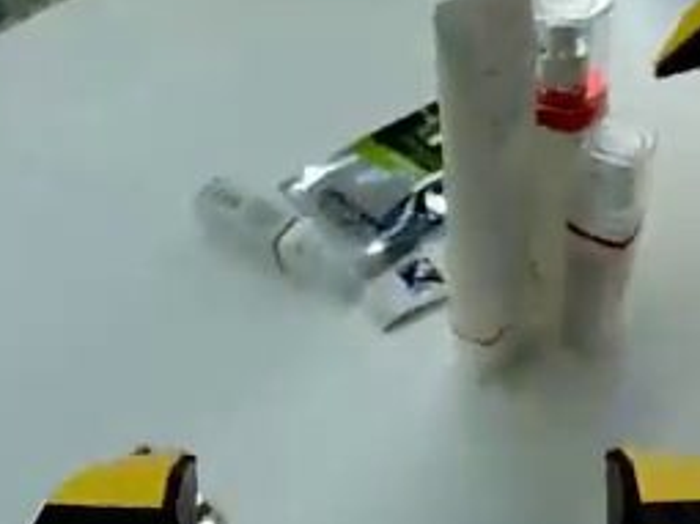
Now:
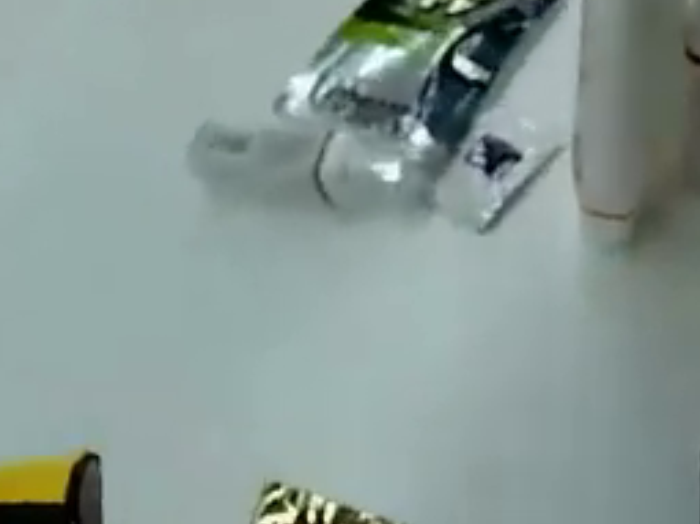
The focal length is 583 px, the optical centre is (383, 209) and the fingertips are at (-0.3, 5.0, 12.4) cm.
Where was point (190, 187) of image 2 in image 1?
[189, 229]
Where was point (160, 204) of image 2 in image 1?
[156, 238]
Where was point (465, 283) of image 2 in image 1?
[356, 372]
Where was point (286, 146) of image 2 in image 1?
[266, 214]
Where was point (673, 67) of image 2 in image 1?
[554, 230]
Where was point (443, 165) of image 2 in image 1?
[379, 270]
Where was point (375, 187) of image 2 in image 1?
[318, 266]
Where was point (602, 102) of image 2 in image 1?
[458, 241]
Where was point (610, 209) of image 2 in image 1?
[470, 335]
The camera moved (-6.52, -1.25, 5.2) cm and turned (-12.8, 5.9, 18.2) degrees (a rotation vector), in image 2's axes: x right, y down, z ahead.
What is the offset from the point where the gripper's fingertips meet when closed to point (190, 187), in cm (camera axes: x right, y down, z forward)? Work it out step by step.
Same point in image 1: (189, 229)
Lens distortion: small
Corrected for the turn = (189, 229) rotated by (12.8, -5.9, -18.2) degrees = (115, 171)
Parallax in x = 115 − 190 = -75 px
Pixels from centre = 115 − 383 = -268 px
Depth = (focal length × move right − pixels from centre × move ahead) / parallax = (583 × (-6.52) − (-268) × 5.2) / (-75) = (-3801.16 − (-1393.6)) / (-75) = -2407.56 / (-75) = 32.1 cm
Right of the camera ≈ -11.1 cm
Down from the camera ≈ -1.2 cm
From the fingertips = (right, down, depth) − fingertips = (-11.1, -1.2, 32.1) − (-0.3, 5.0, 12.4) = (-10.8, -6.2, 19.7) cm
Between the fingers? no
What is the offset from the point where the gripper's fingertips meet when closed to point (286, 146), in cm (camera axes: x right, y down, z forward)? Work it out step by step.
Same point in image 1: (266, 214)
Lens distortion: small
Corrected for the turn = (266, 214) rotated by (12.8, -5.9, -18.2) degrees = (187, 131)
Parallax in x = 187 − 286 = -99 px
Pixels from centre = 187 − 383 = -196 px
Depth = (focal length × move right − pixels from centre × move ahead) / parallax = (583 × (-6.52) − (-196) × 5.2) / (-99) = (-3801.16 − (-1019.2)) / (-99) = -2781.96 / (-99) = 28.1 cm
Right of the camera = (x − centre x) × depth / focal length = (286 − 383) × 28.1 / 583 = -4.7 cm
Down from the camera = (y − centre y) × depth / focal length = (146 − 209) × 28.1 / 583 = -3.0 cm
From the fingertips = (right, down, depth) − fingertips = (-4.7, -3.0, 28.1) − (-0.3, 5.0, 12.4) = (-4.4, -8.0, 15.7) cm
Between the fingers? no
